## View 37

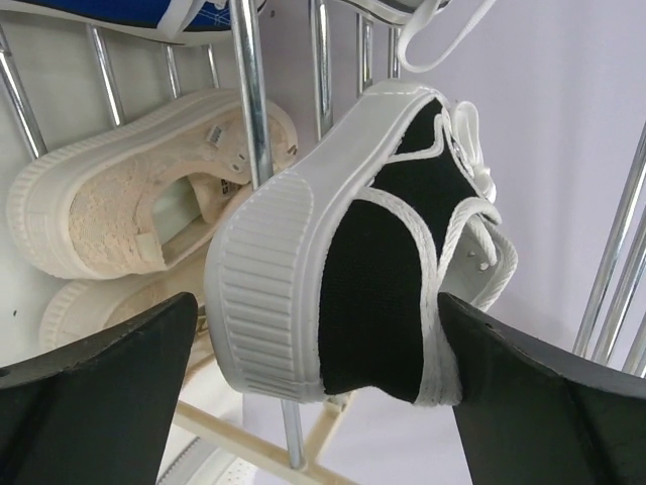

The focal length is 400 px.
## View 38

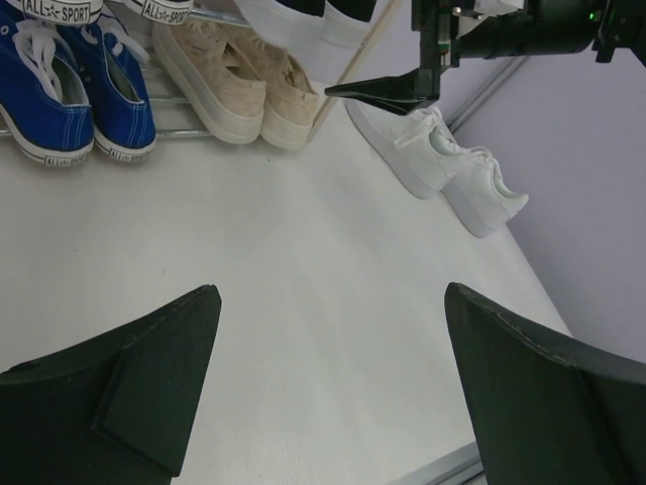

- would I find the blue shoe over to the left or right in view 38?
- left
